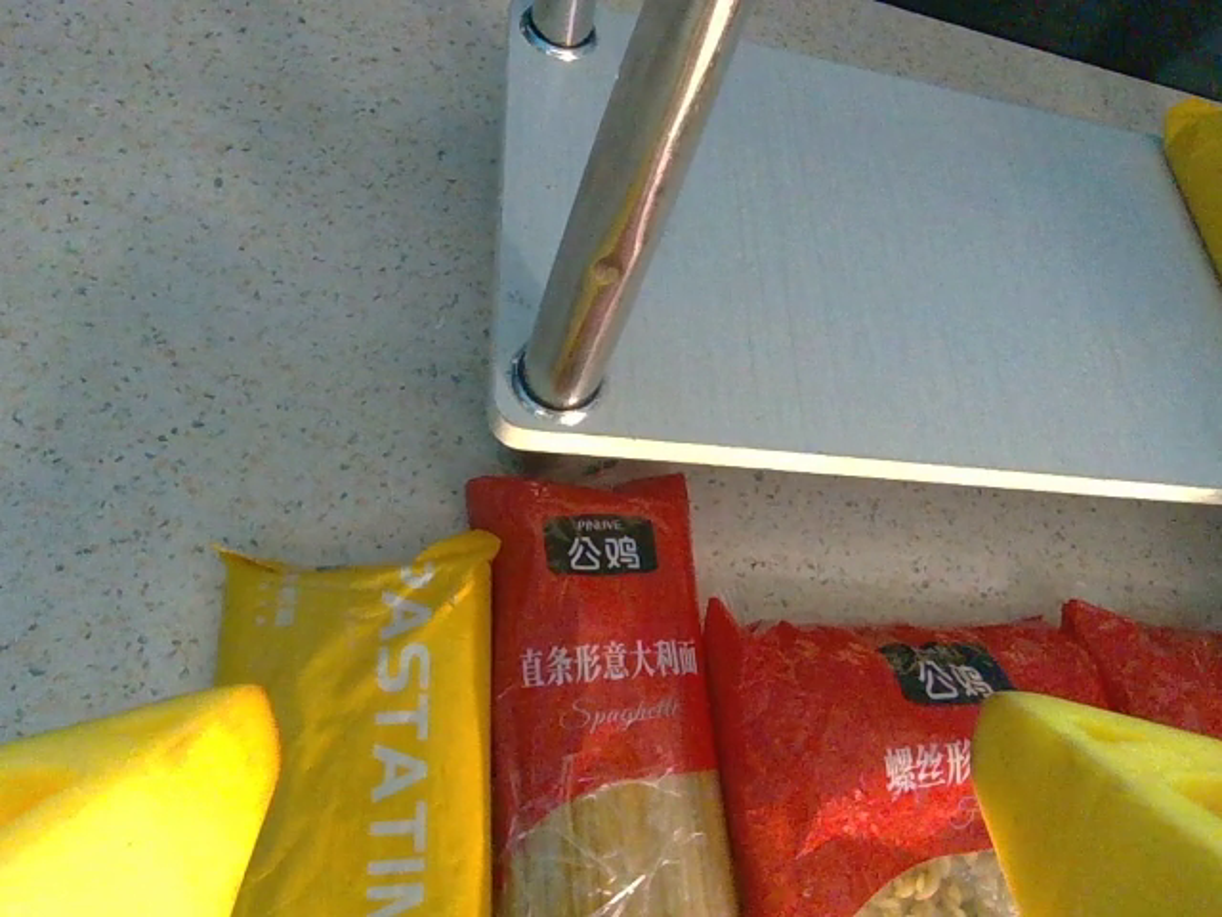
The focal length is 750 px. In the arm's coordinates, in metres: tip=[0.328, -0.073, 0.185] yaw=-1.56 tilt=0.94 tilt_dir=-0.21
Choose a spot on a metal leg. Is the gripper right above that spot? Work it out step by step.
Metal leg: at (684, 39)
Going straight down, the gripper lands at: (480, 771)
Error right in the picture ≈ 0.010 m
Error up in the picture ≈ 0.124 m
Picture right, in the arm's axes = (cos(yaw), sin(yaw)) = (cos(-1.56), sin(-1.56)) = (0.011, -1.000)
Picture up, in the arm's axes = (-sin(yaw), cos(yaw)) = (1.000, 0.011)
Move = error right * picture right + error up * picture up = 0.010 * (0.011, -1.000) + 0.124 * (1.000, 0.011) = (0.124, -0.009) m
Target = tip + move = (0.328, -0.073) + (0.124, -0.009) = (0.452, -0.082) m
Length of the move = sqrt(0.124^2 + (-0.009)^2) = 0.124 m
Lined up (within 0.02 m)? 0.124 >= 0.02, so no
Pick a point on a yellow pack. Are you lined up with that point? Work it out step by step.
Yellow pack: at (371, 663)
Going straight down, the gripper lands at: (480, 771)
Error right in the picture ≈ -0.036 m
Error up in the picture ≈ 0.030 m
Picture right, in the arm's axes = (cos(yaw), sin(yaw)) = (cos(-1.56), sin(-1.56)) = (0.011, -1.000)
Picture up, in the arm's axes = (-sin(yaw), cos(yaw)) = (1.000, 0.011)
Move = error right * picture right + error up * picture up = -0.036 * (0.011, -1.000) + 0.030 * (1.000, 0.011) = (0.030, 0.036) m
Target = tip + move = (0.328, -0.073) + (0.030, 0.036) = (0.358, -0.037) m
Length of the move = sqrt(0.030^2 + 0.036^2) = 0.047 m
Lined up (within 0.02 m)? 0.047 >= 0.02, so no
